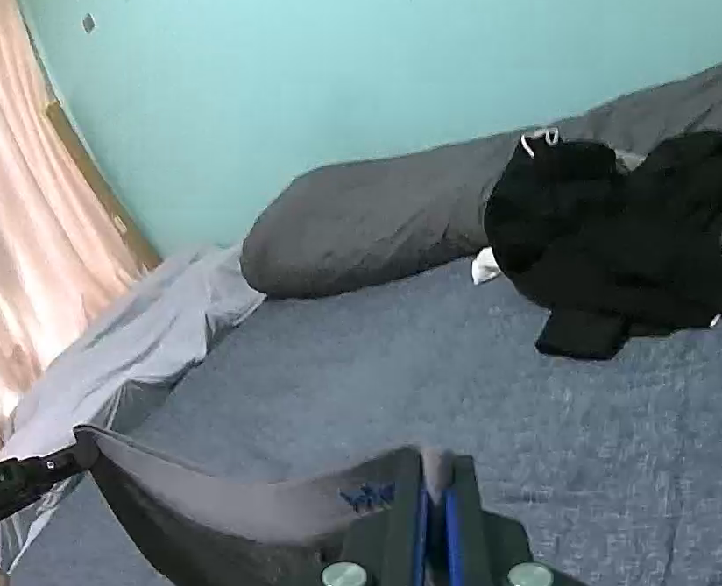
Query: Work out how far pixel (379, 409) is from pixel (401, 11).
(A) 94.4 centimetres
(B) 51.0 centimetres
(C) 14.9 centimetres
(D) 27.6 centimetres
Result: (A) 94.4 centimetres
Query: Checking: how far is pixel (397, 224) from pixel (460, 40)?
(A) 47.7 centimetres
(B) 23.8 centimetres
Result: (A) 47.7 centimetres
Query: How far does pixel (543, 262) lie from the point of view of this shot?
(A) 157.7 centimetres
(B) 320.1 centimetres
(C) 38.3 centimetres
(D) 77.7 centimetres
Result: (D) 77.7 centimetres
